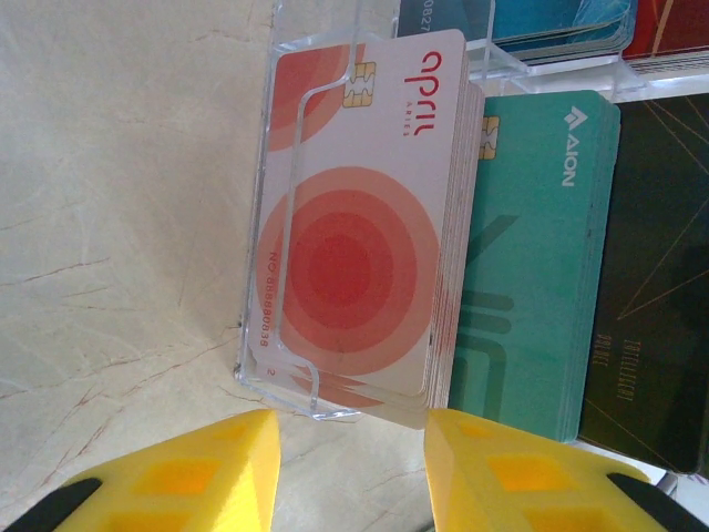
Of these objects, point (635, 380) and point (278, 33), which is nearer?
point (635, 380)

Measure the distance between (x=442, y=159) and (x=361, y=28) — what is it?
74 mm

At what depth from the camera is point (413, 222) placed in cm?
10.5

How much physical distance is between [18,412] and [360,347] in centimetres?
7.9

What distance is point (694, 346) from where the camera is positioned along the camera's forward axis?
10.2cm

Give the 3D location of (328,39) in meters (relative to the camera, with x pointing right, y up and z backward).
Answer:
(-0.006, 0.074, -0.141)

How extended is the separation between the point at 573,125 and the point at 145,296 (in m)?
0.114

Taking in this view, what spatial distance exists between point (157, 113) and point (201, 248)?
0.036 m

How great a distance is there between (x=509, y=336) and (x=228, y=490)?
76 mm

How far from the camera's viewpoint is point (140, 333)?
0.367 ft

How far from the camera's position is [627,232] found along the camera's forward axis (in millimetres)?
110

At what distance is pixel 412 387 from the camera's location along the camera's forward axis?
104mm

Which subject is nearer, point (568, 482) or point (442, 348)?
point (568, 482)

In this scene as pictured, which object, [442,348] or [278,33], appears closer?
[442,348]

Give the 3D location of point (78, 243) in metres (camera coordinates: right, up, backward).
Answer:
(-0.063, 0.006, -0.101)

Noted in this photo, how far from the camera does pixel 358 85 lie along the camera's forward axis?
11.3 cm

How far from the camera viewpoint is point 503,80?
123 millimetres

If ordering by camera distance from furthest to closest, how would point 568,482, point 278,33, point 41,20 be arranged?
point 278,33 → point 41,20 → point 568,482

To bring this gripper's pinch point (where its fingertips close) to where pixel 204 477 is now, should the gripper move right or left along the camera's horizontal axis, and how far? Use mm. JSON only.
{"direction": "left", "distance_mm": 23}

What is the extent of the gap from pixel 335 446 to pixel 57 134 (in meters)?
0.131

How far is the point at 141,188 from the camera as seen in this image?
109mm

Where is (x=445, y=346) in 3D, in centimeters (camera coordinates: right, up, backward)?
(2.4, -2.0, -10.9)

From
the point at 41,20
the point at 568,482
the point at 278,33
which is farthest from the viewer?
the point at 278,33

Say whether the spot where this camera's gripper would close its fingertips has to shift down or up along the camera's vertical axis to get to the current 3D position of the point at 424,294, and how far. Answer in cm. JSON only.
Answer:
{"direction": "up", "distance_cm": 2.9}

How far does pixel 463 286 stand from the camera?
115 millimetres

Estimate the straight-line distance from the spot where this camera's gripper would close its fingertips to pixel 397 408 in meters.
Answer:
0.018

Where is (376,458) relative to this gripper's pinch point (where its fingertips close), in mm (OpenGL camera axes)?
(11, -43, -86)
